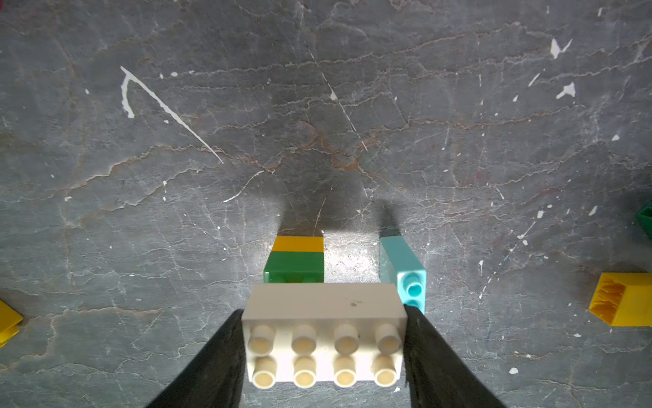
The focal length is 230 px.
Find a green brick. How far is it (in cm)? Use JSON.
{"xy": [295, 269], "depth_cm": 11.9}
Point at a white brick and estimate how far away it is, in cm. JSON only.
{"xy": [324, 329], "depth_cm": 8.5}
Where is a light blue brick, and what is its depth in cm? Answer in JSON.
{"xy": [405, 272], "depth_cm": 11.9}
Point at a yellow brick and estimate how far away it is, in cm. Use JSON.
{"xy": [298, 243], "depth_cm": 14.3}
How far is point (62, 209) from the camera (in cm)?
14.5
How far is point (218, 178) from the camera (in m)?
0.142
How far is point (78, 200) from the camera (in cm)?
14.4
